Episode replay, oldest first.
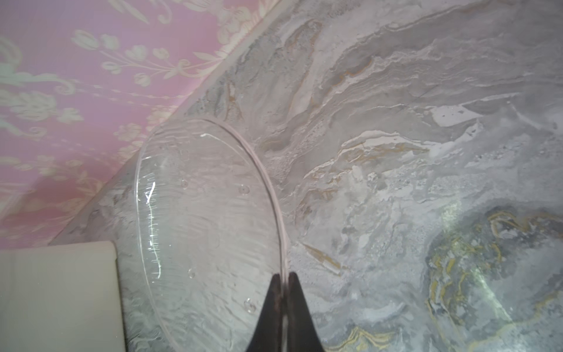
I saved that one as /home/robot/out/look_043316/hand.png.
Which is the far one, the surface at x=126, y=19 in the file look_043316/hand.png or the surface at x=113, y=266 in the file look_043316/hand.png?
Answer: the surface at x=113, y=266 in the file look_043316/hand.png
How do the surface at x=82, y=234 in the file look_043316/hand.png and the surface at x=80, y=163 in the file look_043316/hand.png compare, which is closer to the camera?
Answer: the surface at x=80, y=163 in the file look_043316/hand.png
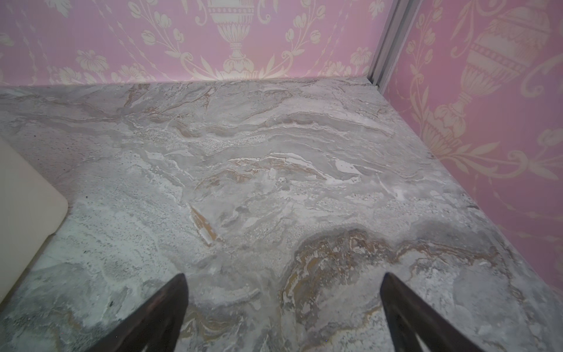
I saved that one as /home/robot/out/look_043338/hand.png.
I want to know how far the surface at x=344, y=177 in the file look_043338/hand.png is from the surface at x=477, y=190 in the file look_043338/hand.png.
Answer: 8.3 inches
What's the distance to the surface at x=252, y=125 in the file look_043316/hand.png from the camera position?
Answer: 11.5 inches
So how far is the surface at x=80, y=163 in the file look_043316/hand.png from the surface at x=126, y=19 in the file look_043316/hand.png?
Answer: 12.0 inches
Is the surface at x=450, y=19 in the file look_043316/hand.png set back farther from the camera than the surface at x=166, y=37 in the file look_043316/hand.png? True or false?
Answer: false
